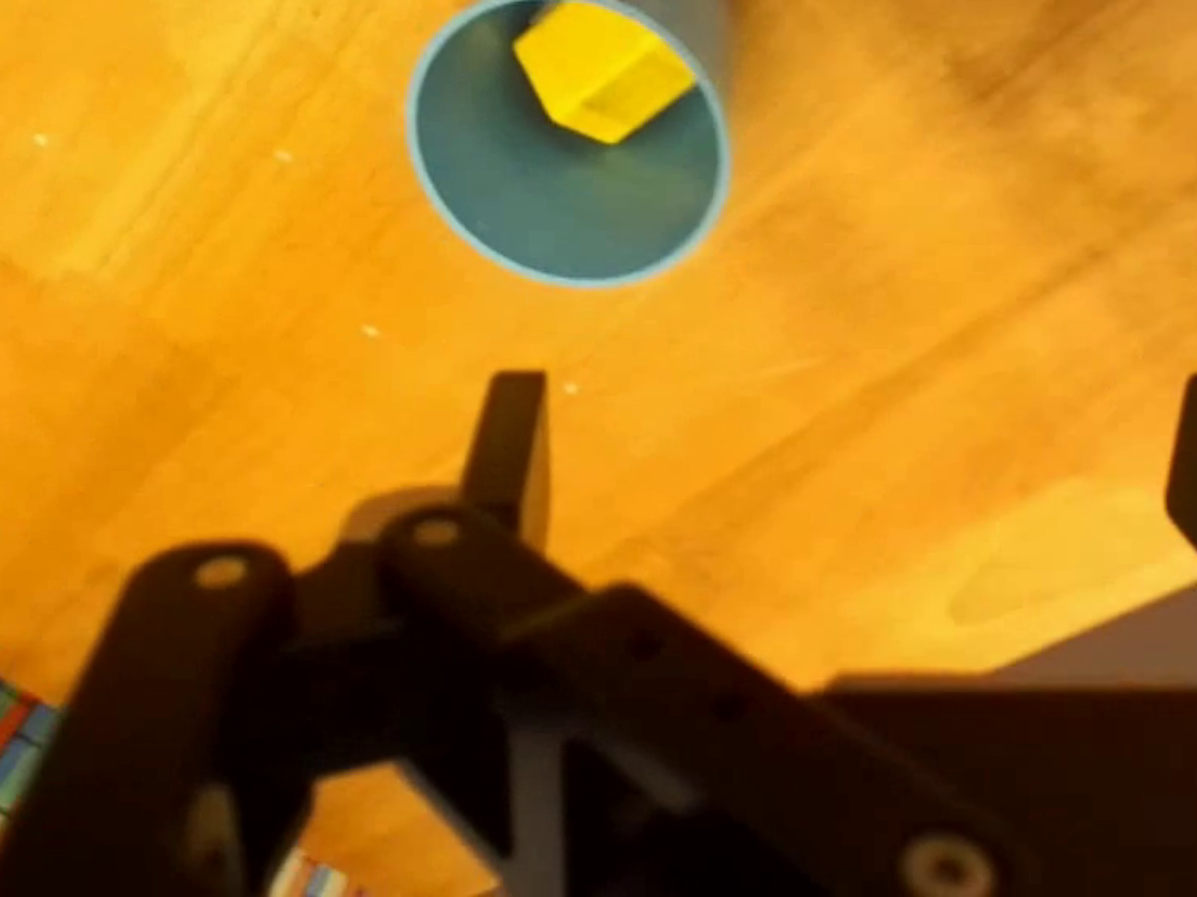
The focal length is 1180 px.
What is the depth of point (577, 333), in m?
0.413
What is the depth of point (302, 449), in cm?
47.2
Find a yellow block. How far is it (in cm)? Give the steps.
Pixel: (611, 77)
Endpoints: (541, 14), (648, 120)
Size in the image = sqrt((648 - 541)**2 + (120 - 14)**2) = 151 px
Physical size ~ 4.0 cm
Depth = focal length * physical size / size in the image = 1180 * 4.0 / 151 = 31.3 cm
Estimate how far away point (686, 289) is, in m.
0.393
